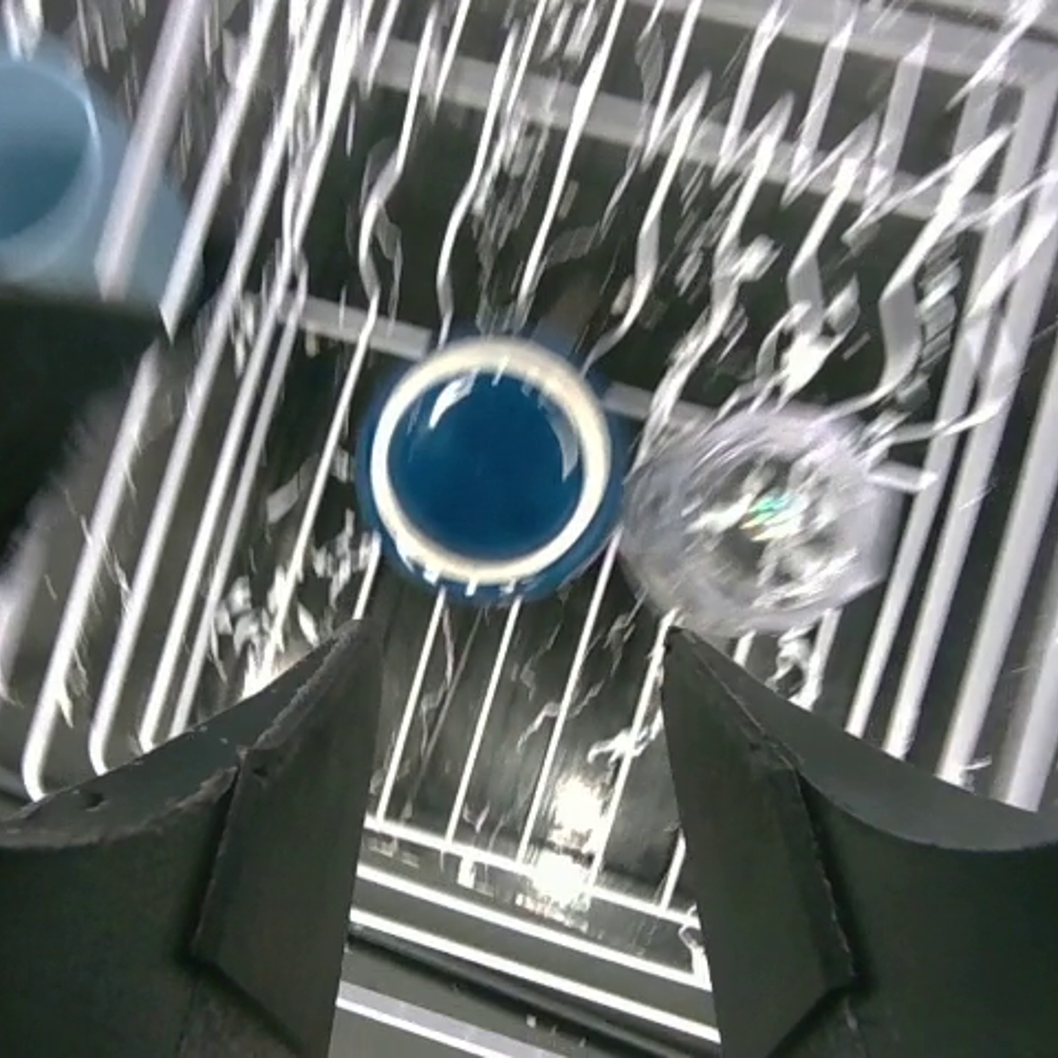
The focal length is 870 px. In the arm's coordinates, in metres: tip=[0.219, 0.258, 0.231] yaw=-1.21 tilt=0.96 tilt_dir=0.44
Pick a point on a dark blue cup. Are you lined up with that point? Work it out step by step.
Dark blue cup: at (490, 452)
Spot straight below the gripper: (583, 627)
Offset right in the picture ≈ -0.022 m
Offset up in the picture ≈ 0.055 m
Picture right, in the arm's axes = (cos(yaw), sin(yaw)) = (cos(-1.21), sin(-1.21)) = (0.353, -0.936)
Picture up, in the arm's axes = (-sin(yaw), cos(yaw)) = (0.936, 0.353)
Move = offset right × picture right + offset up × picture up = -0.022 × (0.353, -0.936) + 0.055 × (0.936, 0.353) = (0.044, 0.040) m
New position = tip + move = (0.219, 0.258) + (0.044, 0.040) = (0.263, 0.298) m
Length of the move = √(0.044² + 0.040²) = 0.059 m
Lined up (within 0.02 m)? 0.059 ≥ 0.02, so no
